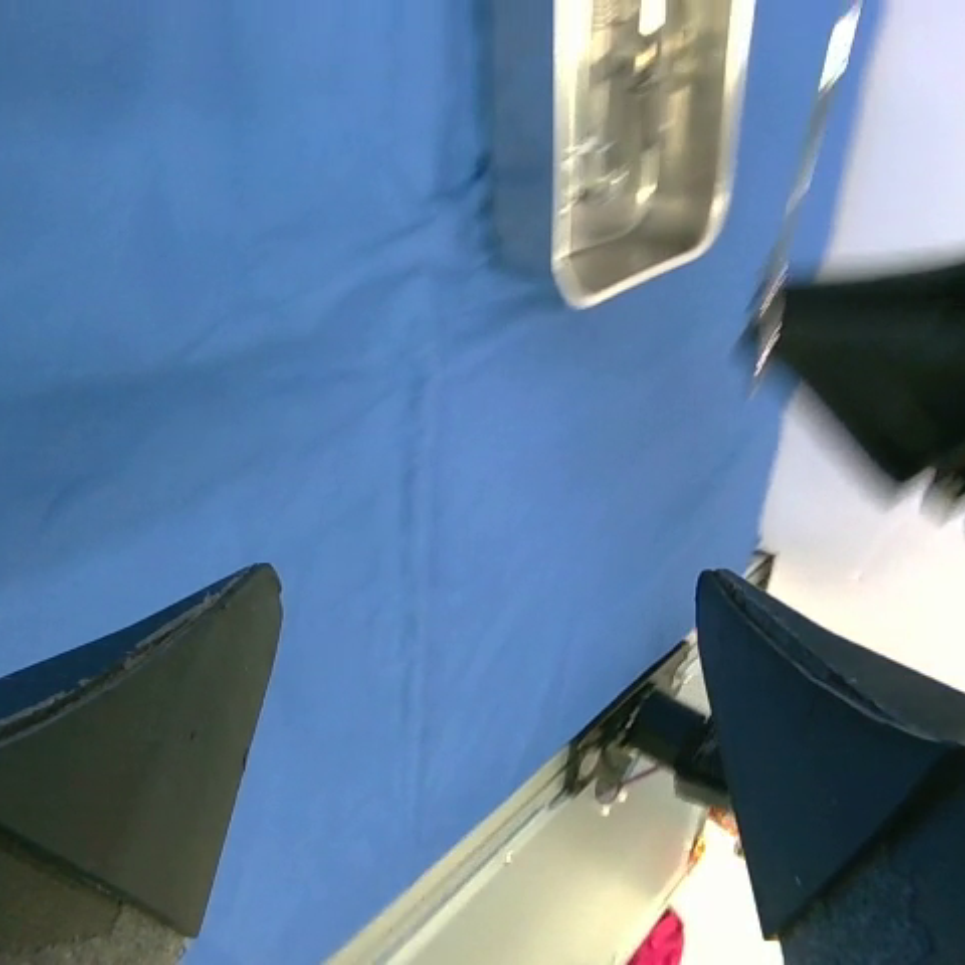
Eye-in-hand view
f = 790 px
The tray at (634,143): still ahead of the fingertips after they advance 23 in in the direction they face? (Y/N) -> N
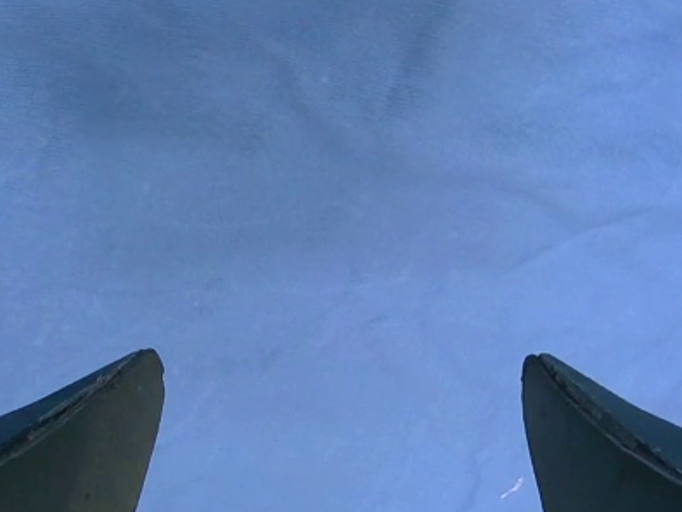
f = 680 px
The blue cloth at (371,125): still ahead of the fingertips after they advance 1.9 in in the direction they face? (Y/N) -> Y
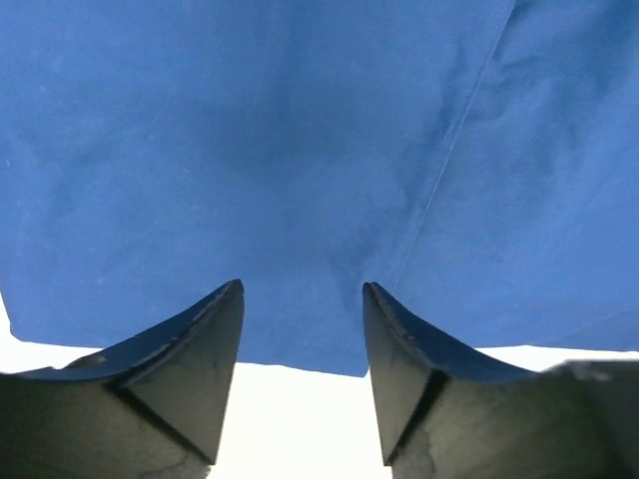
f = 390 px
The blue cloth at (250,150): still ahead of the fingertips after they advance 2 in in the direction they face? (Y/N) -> Y
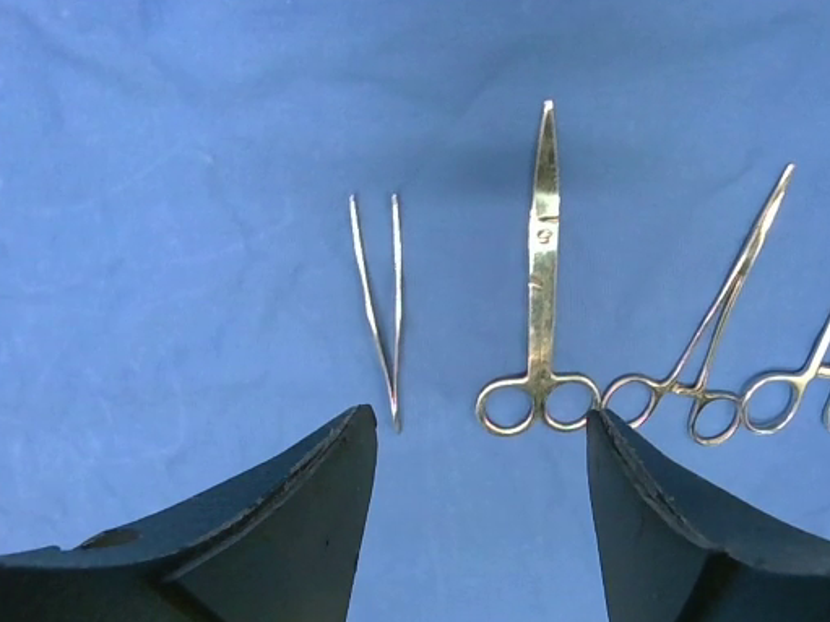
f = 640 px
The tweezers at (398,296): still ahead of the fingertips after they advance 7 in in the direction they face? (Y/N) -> N
